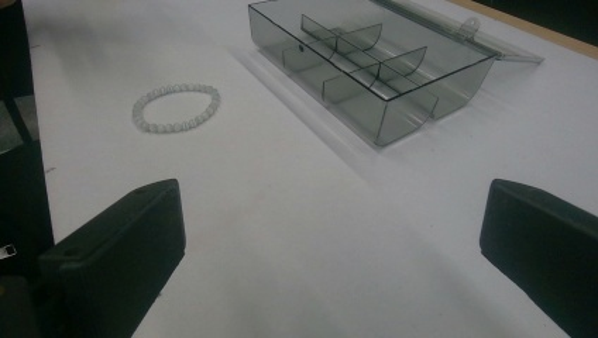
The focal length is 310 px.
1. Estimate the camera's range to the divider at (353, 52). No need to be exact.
31 cm.
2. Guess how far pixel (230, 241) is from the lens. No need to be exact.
17 cm.
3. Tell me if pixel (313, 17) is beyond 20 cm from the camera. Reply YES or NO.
YES.
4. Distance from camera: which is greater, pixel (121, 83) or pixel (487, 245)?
Pixel (121, 83).
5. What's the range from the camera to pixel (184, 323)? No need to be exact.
14 cm.
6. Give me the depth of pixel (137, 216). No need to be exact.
7 cm.
